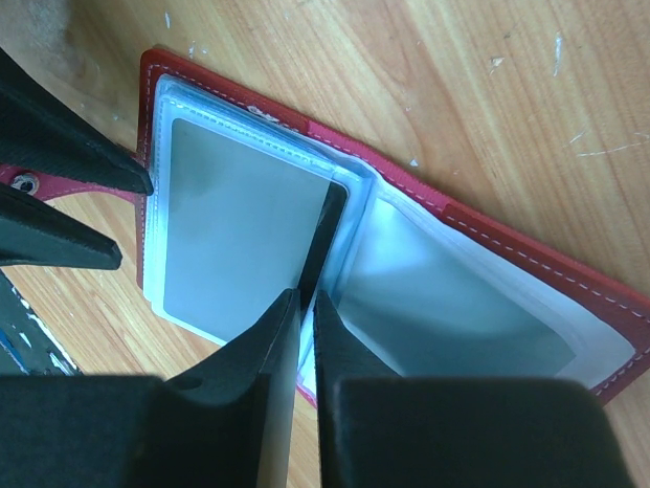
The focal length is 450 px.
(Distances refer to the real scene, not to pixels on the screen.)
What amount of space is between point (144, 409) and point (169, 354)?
19.8 centimetres

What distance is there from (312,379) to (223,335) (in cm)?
3.8

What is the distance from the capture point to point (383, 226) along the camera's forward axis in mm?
122

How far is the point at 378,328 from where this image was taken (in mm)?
138

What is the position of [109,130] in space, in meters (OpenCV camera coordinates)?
(-0.079, -0.042, 0.163)

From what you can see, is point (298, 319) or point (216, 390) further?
point (298, 319)

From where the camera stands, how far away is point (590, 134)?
0.096 metres

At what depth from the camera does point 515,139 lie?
104mm

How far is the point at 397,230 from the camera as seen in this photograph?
121 mm

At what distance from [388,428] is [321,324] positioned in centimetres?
7.9

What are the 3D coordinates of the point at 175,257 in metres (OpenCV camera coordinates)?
(-0.053, 0.005, 0.159)

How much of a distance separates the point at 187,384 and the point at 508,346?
3.46 inches

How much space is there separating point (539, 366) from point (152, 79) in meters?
0.141

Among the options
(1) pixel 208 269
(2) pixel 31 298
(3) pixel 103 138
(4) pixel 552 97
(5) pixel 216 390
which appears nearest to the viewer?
(5) pixel 216 390

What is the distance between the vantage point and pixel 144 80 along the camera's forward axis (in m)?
0.141

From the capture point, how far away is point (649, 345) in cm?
11.0

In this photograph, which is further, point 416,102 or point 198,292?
point 198,292

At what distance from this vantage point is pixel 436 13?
9.8cm

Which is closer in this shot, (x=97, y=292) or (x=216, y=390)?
(x=216, y=390)

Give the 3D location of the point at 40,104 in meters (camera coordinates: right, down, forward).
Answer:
(-0.076, -0.037, 0.118)

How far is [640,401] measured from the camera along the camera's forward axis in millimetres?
122

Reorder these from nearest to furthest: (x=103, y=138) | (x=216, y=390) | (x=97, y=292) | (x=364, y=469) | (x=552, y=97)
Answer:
1. (x=364, y=469)
2. (x=216, y=390)
3. (x=552, y=97)
4. (x=103, y=138)
5. (x=97, y=292)
